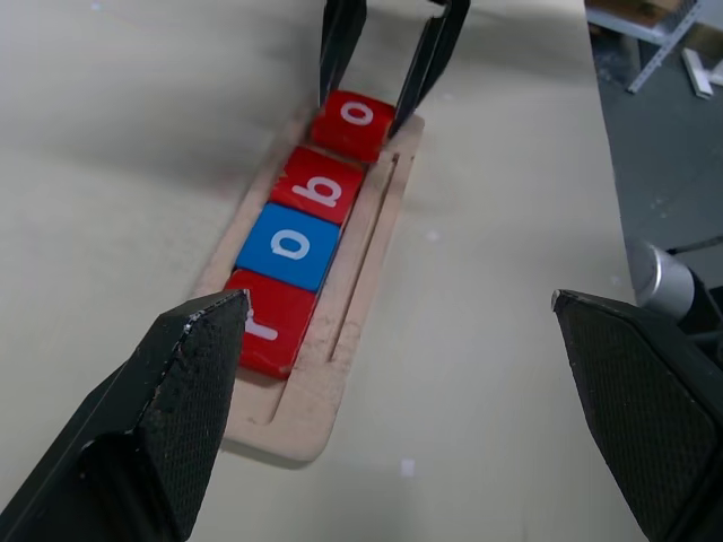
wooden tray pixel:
(296, 412)
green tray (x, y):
Green tray not found
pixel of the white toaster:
Not visible
